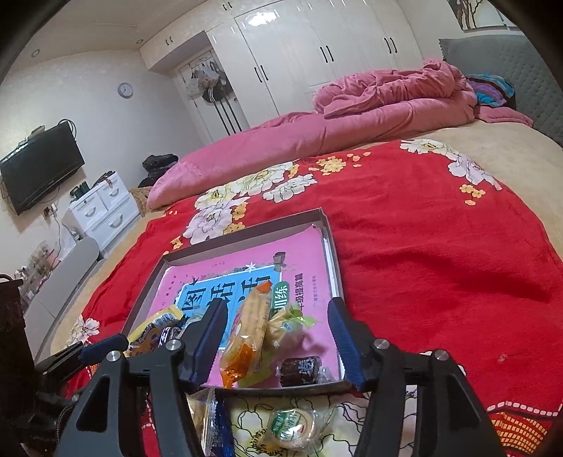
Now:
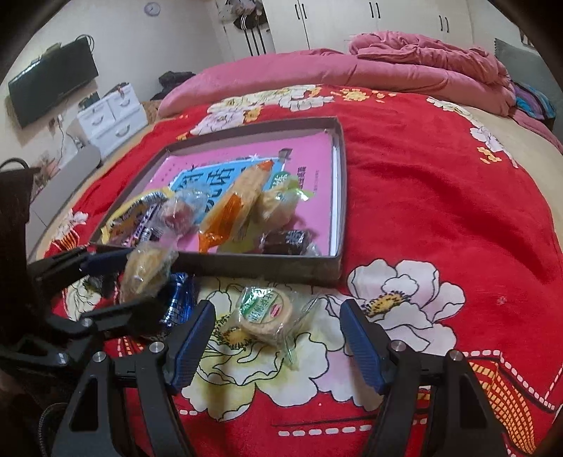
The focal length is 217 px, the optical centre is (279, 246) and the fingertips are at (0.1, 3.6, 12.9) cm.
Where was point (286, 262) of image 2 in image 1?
[302, 389]
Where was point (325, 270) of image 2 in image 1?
[337, 387]
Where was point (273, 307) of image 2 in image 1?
[298, 426]
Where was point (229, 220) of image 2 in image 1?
[245, 364]
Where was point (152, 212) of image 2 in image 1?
[166, 336]
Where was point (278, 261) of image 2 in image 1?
[296, 390]
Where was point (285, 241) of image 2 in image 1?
[298, 371]
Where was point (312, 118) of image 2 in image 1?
[298, 214]
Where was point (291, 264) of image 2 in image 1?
[307, 390]
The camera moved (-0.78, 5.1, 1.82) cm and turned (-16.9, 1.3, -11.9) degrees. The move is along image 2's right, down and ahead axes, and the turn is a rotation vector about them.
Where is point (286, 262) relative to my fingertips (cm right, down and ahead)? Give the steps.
Match in image 1: (302, 389)
Lens distortion: too large to triangulate
Estimated depth ≈ 13.4 cm
Right of the camera = (x − centre x) × depth ÷ focal length = (286 − 279) × 13.4 ÷ 217 = 0.4 cm
Down from the camera = (y − centre y) × depth ÷ focal length = (262 − 246) × 13.4 ÷ 217 = 1.0 cm
From the fingertips = (right, down, depth) − fingertips = (0.4, 1.0, 13.4) − (0.1, 3.6, 12.9) = (0.3, -2.6, 0.5) cm
Between the fingers? no
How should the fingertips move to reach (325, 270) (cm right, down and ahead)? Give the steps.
Match in image 1: (337, 387)
Lens distortion: too large to triangulate
Estimated depth ≈ 13.4 cm
Right of the camera = (x − centre x) × depth ÷ focal length = (325 − 279) × 13.4 ÷ 217 = 2.8 cm
Down from the camera = (y − centre y) × depth ÷ focal length = (270 − 246) × 13.4 ÷ 217 = 1.5 cm
From the fingertips = (right, down, depth) − fingertips = (2.8, 1.5, 13.4) − (0.1, 3.6, 12.9) = (2.7, -2.1, 0.5) cm
Between the fingers? no
